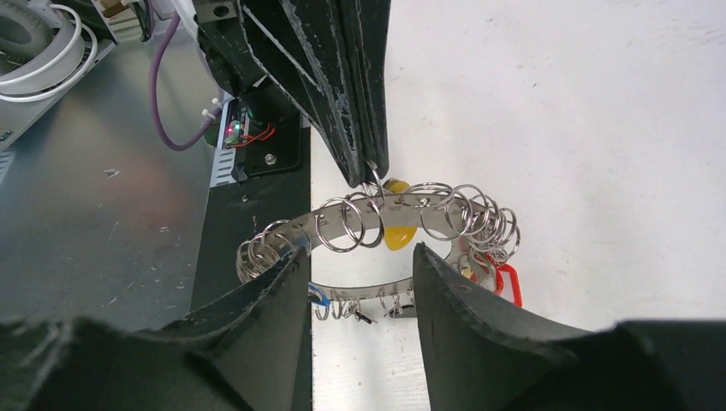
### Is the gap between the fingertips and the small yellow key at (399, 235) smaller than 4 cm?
Yes

